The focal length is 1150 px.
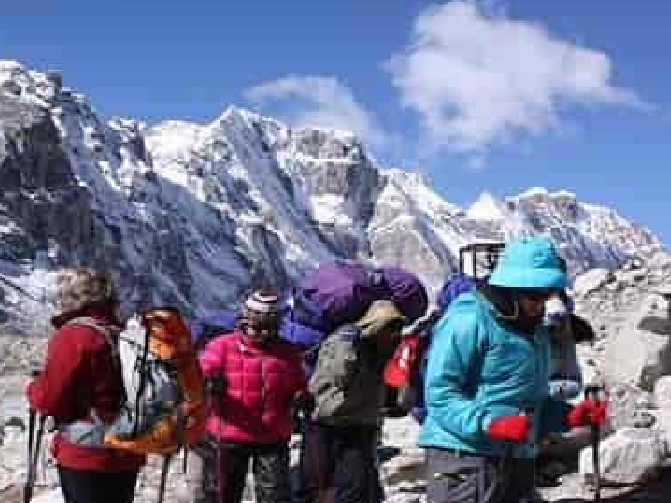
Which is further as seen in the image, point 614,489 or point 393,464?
point 393,464

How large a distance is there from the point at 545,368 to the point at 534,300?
47cm

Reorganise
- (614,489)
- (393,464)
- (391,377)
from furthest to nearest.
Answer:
1. (393,464)
2. (614,489)
3. (391,377)

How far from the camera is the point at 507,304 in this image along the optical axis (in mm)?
5759

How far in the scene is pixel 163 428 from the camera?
590 centimetres

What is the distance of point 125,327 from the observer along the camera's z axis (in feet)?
21.5

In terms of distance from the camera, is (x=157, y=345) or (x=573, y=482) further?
(x=573, y=482)

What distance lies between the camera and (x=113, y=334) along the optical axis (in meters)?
6.04

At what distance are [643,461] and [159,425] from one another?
4.77m

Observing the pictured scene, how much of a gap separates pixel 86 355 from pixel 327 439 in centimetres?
323

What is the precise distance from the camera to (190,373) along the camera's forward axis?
20.2 feet

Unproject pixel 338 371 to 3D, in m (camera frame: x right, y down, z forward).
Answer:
(0.02, 0.87, 8.30)

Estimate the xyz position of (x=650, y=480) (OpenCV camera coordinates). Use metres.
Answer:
(2.50, 1.83, 9.29)

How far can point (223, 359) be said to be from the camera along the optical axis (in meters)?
8.30

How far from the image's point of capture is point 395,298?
875 centimetres

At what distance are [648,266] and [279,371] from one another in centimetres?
2058

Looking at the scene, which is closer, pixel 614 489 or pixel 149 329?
pixel 149 329

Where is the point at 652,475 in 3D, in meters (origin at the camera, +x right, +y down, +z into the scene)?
(2.51, 1.78, 9.27)

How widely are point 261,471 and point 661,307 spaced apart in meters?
6.80

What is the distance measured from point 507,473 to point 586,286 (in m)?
21.8

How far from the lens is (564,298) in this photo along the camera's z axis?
726 cm

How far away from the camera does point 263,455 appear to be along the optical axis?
27.4 ft

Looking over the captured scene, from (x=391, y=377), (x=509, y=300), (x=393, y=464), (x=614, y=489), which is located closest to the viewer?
(x=509, y=300)
